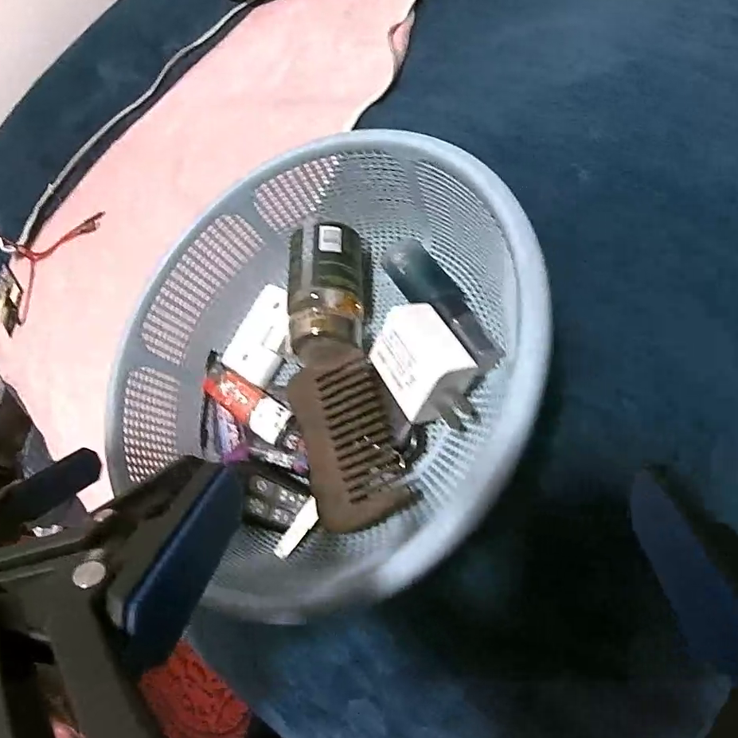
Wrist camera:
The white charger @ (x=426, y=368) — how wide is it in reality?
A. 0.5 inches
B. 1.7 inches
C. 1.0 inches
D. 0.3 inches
B.
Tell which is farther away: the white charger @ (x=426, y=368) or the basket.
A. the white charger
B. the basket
B.
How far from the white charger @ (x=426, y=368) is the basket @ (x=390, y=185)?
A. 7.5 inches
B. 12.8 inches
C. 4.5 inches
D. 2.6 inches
C.
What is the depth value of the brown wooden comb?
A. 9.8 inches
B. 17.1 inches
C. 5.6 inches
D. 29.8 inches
A.
